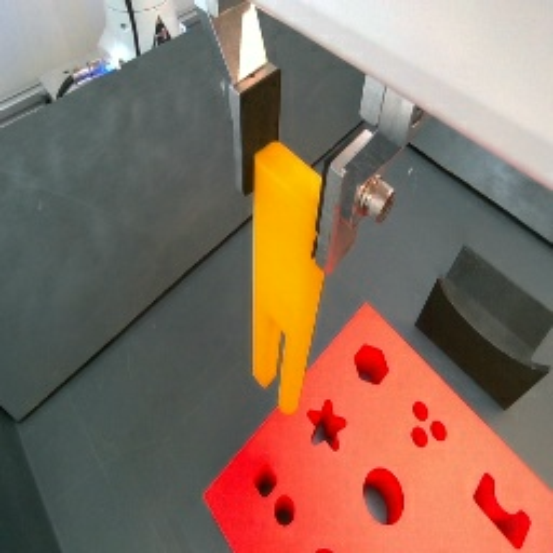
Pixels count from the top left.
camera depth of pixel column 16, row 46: 67 cm
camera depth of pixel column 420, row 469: 31 cm
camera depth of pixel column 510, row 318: 42 cm
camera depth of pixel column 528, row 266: 48 cm
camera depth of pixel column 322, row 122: 57 cm
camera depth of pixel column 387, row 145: 11 cm
